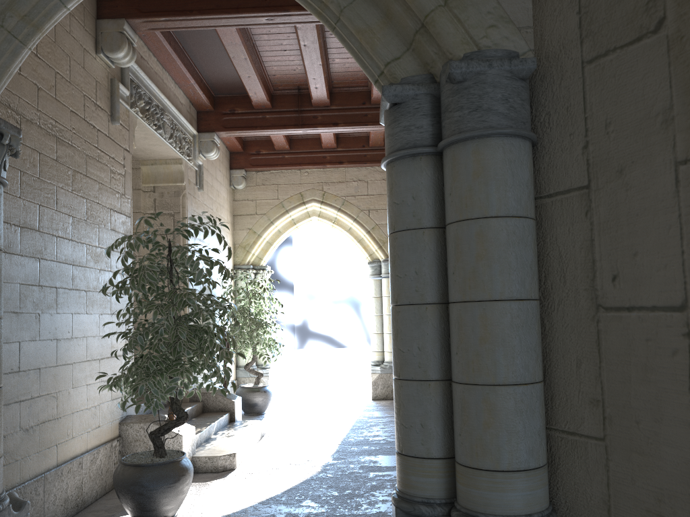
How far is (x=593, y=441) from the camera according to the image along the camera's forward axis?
1.61 m

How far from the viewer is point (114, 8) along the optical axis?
374 cm

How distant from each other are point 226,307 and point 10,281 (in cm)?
104

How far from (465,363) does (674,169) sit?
2.34 feet

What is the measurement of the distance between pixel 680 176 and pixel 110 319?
132 inches

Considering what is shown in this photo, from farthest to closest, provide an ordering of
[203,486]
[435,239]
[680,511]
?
1. [203,486]
2. [435,239]
3. [680,511]

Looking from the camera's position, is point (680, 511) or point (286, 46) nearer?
point (680, 511)

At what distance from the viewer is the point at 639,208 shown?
4.86ft

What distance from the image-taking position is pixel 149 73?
467 centimetres

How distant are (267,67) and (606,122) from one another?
4.41 metres

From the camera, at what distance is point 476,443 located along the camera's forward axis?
5.43 ft

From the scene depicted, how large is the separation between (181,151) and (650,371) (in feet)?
15.5

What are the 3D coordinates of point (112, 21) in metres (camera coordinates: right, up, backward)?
(-1.45, 1.65, -3.72)

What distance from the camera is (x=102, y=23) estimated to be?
12.2 feet

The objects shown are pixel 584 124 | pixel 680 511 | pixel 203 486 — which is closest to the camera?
pixel 680 511

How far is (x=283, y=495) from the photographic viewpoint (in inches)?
137

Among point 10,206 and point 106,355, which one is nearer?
point 10,206

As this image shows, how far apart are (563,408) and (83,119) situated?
3121 millimetres

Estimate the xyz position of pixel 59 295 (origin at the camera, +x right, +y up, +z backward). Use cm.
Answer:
(-152, -5, -318)

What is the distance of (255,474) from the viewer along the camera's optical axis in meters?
3.97

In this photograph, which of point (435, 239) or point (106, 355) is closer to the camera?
point (435, 239)

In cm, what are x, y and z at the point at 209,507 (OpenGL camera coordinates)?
(-74, -122, -329)

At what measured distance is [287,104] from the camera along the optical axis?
19.7ft
